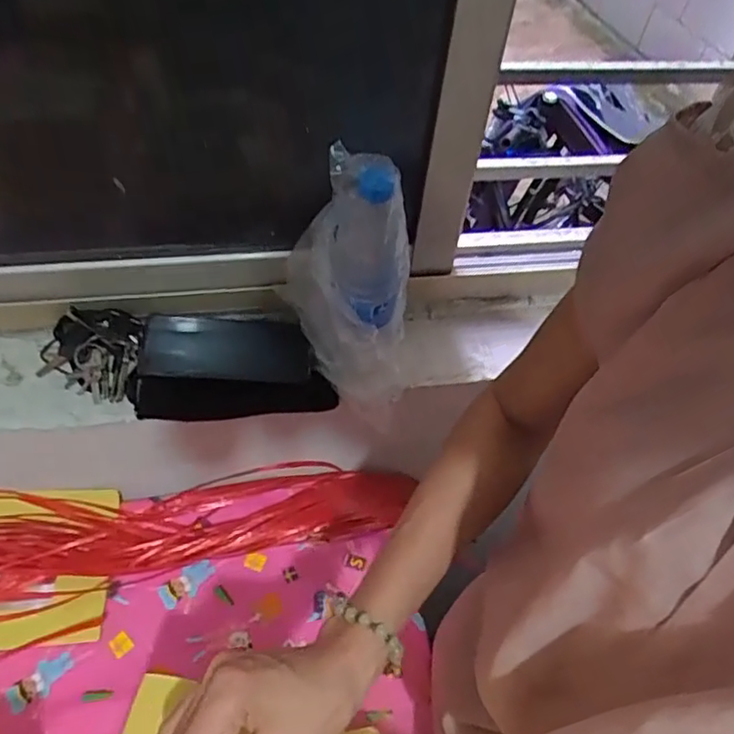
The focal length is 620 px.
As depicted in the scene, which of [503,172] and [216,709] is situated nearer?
[216,709]

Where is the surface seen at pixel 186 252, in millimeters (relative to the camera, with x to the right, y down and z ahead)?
(-181, -114, 616)

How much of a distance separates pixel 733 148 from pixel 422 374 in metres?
0.440

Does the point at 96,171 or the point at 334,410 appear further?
the point at 96,171

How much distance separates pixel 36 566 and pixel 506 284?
0.579 m

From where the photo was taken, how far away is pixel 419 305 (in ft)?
2.272

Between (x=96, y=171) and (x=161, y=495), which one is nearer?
(x=161, y=495)

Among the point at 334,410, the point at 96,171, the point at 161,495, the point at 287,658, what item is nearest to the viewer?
the point at 287,658

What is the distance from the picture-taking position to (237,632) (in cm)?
60.9

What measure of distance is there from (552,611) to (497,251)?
619 millimetres

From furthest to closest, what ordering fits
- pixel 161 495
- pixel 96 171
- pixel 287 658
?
pixel 96 171 > pixel 161 495 > pixel 287 658

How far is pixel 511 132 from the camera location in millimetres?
1285

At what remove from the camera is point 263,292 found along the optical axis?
646 millimetres

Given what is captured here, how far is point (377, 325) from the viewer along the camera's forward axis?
23.98 inches

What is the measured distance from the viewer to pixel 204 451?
65.8cm

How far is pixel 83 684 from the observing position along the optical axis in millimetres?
568

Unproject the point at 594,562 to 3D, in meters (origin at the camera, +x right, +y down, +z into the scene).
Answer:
(0.093, 0.080, 0.252)

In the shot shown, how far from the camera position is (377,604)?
38.5cm

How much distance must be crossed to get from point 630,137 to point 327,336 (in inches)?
56.37

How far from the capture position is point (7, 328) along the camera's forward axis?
0.623 meters

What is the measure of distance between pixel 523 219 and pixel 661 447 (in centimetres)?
191.7

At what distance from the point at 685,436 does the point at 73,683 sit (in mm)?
580

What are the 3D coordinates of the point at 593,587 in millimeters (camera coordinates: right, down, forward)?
(95, 93, 259)
